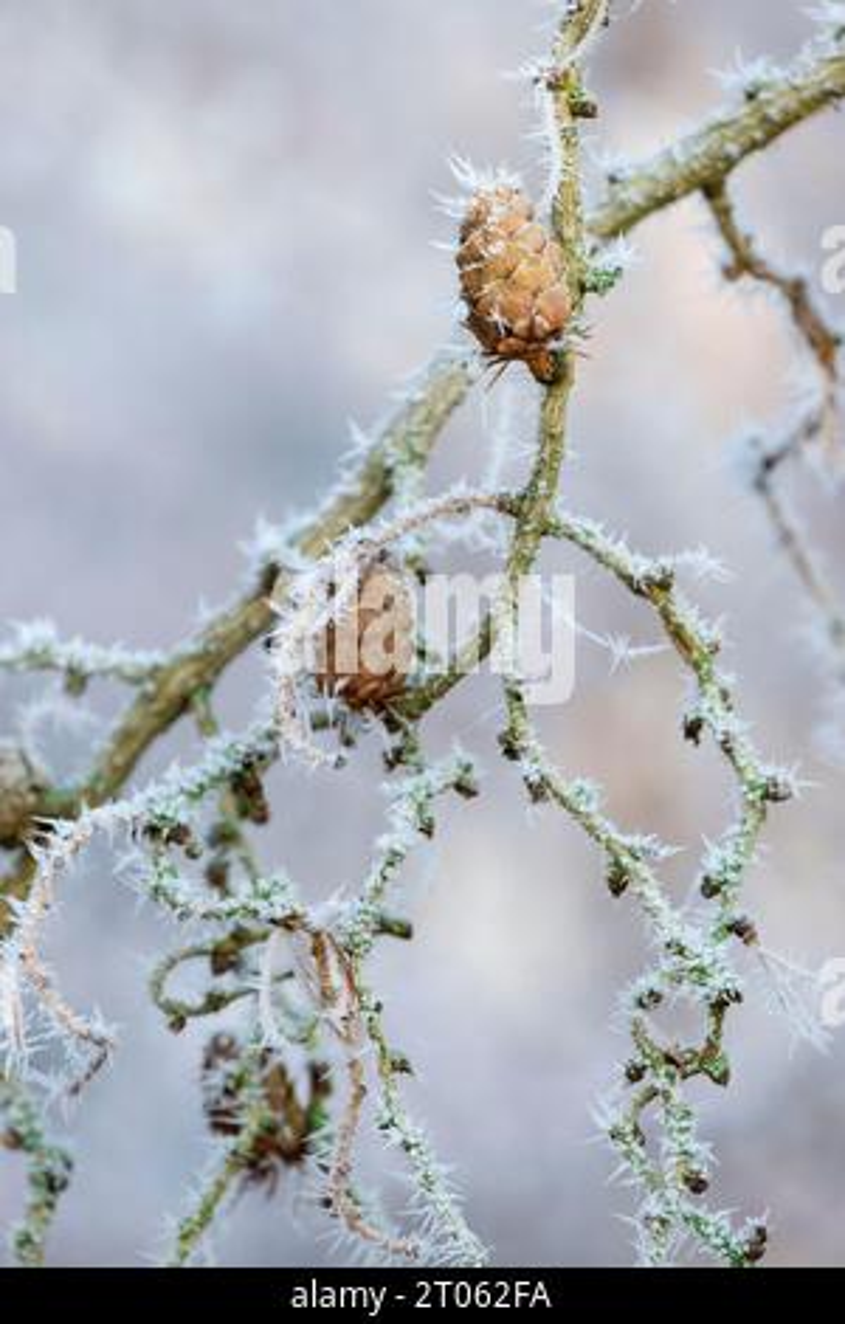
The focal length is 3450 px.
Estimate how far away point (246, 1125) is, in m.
0.70
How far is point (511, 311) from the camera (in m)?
0.55
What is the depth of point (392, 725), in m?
0.63
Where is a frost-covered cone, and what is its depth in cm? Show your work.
Pixel: (514, 280)
Edges: (494, 187), (542, 381)
Span in the image = sqrt((542 - 494)**2 + (381 - 187)**2) = 200 px
Real span ~ 3.2 cm
Depth = focal length * real span / span in the image = 3450 * 3.2 / 200 = 55.2 cm
